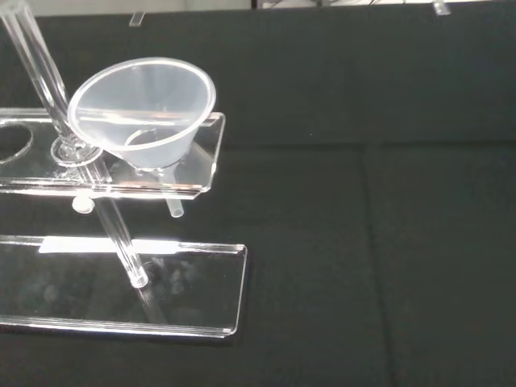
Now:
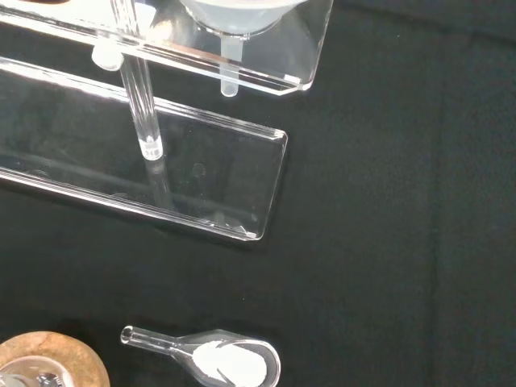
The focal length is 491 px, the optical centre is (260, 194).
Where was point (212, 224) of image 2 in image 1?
[193, 328]
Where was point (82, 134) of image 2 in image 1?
[84, 279]
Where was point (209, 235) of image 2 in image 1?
[193, 339]
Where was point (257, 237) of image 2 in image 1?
[232, 331]
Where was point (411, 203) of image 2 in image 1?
[358, 281]
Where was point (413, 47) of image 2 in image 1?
[337, 164]
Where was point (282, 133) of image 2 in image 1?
[242, 246]
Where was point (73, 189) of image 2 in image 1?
[80, 324]
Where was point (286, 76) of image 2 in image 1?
[194, 185]
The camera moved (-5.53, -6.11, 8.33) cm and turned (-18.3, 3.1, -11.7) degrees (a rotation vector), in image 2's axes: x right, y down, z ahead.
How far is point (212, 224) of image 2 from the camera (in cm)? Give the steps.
Same point in image 1: (193, 328)
Lens distortion: small
With the camera's turn undone = (193, 328) rotated by (18.3, -3.1, 11.7) degrees = (159, 151)
Parallax in y = 151 - 224 = -73 px
Pixels from centre = 151 - 194 = -43 px
Depth = (focal length × move down - pixels from centre × move ahead) / parallax = (491 × (-6.11) - (-43) × 8.33) / (-73) = (-3000.01 - (-358.19)) / (-73) = -2641.82 / (-73) = 36.2 cm
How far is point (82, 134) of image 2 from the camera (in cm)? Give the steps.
Same point in image 1: (84, 279)
Lens distortion: small
With the camera's turn undone = (84, 279) rotated by (18.3, -3.1, 11.7) degrees = (54, 80)
Parallax in y = 80 - 134 = -54 px
Pixels from centre = 80 - 194 = -114 px
Depth = (focal length × move down - pixels from centre × move ahead) / parallax = (491 × (-6.11) - (-114) × 8.33) / (-54) = (-3000.01 - (-949.62)) / (-54) = -2050.39 / (-54) = 38.0 cm
